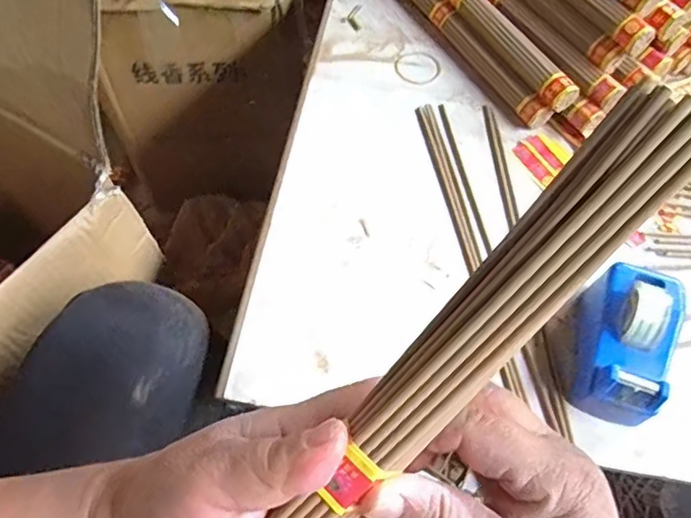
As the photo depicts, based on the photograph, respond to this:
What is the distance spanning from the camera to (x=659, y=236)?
0.471 m

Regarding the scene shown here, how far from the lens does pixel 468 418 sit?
0.201m

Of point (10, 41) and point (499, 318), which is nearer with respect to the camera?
point (499, 318)

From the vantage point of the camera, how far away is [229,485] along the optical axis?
193 millimetres

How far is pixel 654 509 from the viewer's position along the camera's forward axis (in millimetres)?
759

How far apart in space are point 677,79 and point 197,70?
1.809 feet

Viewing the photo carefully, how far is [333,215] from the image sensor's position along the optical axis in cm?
46.7

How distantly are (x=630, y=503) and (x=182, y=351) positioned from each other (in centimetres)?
66.1

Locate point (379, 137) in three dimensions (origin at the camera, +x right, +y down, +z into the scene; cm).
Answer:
(3.1, -11.0, 51.3)

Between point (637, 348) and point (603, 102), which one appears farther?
point (603, 102)

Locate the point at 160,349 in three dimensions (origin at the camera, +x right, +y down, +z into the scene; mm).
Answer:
(-128, 63, 393)

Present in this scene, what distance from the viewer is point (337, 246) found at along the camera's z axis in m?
0.457

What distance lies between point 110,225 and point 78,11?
0.174 metres

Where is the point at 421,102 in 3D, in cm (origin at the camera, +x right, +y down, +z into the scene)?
(7.2, -14.9, 54.0)

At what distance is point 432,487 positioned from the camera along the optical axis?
0.195 metres

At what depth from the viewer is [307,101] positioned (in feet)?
1.740

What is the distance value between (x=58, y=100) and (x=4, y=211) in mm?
392

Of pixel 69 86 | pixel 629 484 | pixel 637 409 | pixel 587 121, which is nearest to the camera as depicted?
pixel 637 409

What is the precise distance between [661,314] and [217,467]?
30.7 cm

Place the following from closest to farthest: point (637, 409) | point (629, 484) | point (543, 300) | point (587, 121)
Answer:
point (543, 300), point (637, 409), point (587, 121), point (629, 484)

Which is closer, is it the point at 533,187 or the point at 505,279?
the point at 505,279

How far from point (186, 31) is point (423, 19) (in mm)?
292

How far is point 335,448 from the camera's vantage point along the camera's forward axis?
0.187 m
